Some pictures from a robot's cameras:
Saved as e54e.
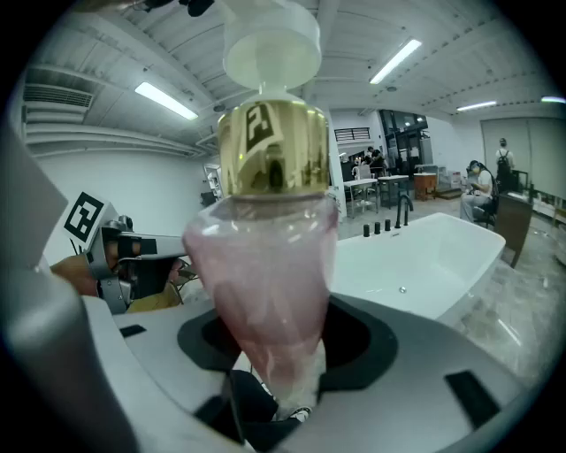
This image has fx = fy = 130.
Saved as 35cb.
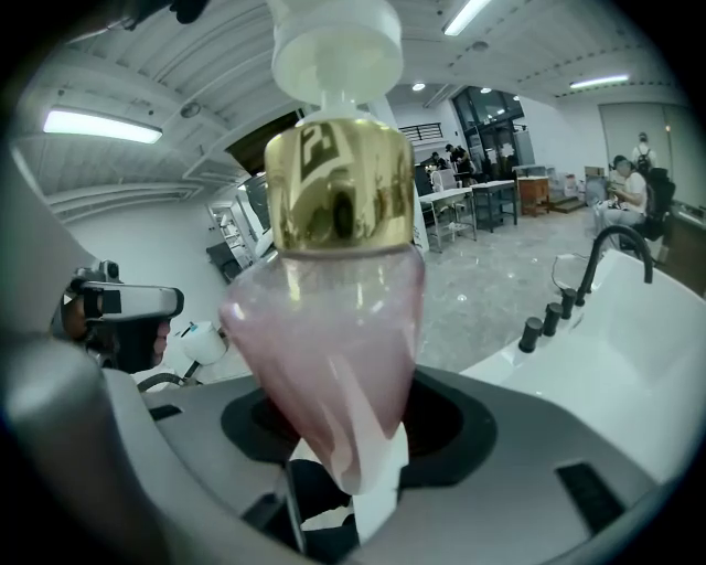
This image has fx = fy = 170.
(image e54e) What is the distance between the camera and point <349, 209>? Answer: The camera is 10.6 feet from point <349, 209>.
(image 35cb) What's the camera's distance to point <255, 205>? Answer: 7.2 feet from the camera.
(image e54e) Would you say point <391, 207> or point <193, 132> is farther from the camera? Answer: Point <391, 207> sits farther back.
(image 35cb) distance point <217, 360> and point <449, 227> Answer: Roughly 12.6 feet in a straight line.
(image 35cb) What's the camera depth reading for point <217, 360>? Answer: I'd say 5.7 feet.
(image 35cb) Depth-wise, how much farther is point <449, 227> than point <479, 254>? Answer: Close to 1.5 feet.
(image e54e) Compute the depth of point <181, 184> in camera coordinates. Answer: Approximately 9.4 feet.
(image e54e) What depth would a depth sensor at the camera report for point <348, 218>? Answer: Looks like 9.8 feet.
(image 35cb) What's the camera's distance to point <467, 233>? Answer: 8.3 feet or so.
